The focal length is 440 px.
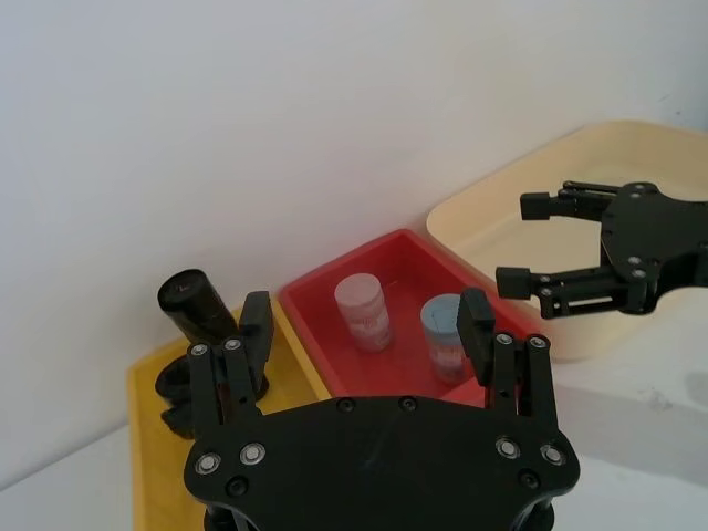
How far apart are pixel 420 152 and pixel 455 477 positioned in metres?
0.470

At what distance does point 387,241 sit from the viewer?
54.2cm

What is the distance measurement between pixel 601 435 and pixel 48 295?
0.496 m

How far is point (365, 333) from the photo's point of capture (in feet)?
1.552

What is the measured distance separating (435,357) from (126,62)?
14.55 inches

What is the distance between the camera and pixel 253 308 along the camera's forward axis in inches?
6.54

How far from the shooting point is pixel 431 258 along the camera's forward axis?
1.649ft

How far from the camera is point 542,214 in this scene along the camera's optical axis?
30.8 cm

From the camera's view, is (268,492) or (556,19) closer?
(268,492)

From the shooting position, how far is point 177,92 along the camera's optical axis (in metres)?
0.372

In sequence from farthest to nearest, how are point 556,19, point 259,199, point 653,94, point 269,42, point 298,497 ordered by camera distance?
point 653,94
point 556,19
point 259,199
point 269,42
point 298,497

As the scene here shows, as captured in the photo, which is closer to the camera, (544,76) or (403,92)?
(403,92)

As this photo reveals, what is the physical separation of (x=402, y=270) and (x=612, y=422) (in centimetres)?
28.8

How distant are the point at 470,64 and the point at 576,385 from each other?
366 mm

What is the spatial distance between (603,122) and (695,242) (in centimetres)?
48.0

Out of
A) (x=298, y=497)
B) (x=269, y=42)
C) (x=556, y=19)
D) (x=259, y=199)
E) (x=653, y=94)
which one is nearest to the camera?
(x=298, y=497)

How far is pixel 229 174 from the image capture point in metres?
0.423

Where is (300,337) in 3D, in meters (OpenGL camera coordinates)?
(-0.055, -0.076, -0.457)

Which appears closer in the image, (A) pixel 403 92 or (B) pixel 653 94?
(A) pixel 403 92

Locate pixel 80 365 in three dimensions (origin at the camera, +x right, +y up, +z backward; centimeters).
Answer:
(-27.1, -10.0, -42.8)

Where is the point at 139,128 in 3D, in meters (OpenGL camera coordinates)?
(-0.182, 0.117, -0.370)

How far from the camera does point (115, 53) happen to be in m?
0.339

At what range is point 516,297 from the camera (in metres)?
0.234
